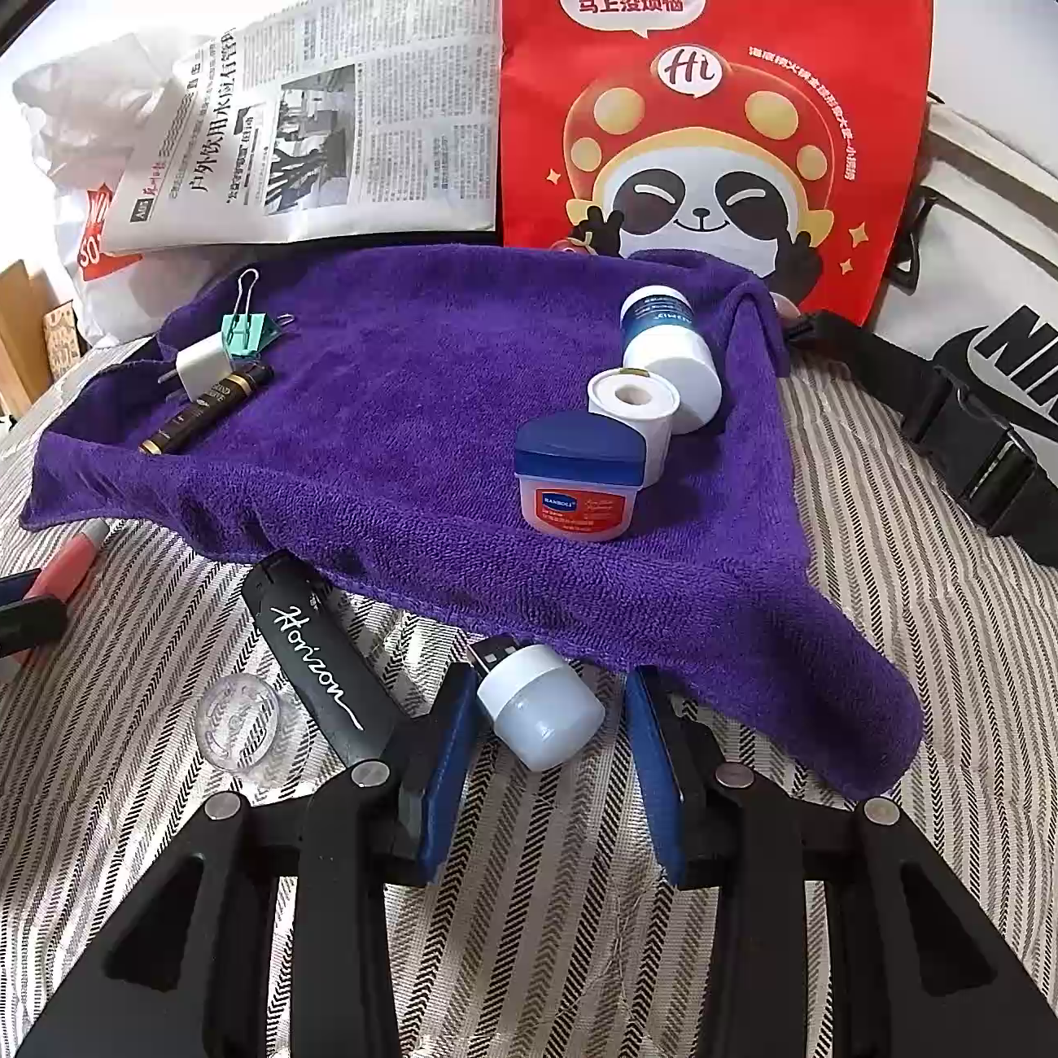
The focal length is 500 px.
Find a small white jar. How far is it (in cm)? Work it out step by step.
Position in the image: (543, 717)
Edge pixels: (498, 662), (580, 751)
Span in pixels = √((580 - 498)² + (751 - 662)²) = 121 px
Actual span ≈ 2.7 cm
Depth = focal length · actual span / span in pixels = 500 · 2.7 / 121 = 11.2 cm
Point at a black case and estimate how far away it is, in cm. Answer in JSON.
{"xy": [319, 652], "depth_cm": 11.5}
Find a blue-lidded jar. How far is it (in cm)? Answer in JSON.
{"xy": [583, 481], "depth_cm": 13.2}
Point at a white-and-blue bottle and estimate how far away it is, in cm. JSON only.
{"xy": [665, 343], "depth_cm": 16.8}
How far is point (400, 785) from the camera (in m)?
0.075
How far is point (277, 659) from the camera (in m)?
0.118
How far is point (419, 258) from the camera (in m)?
0.251
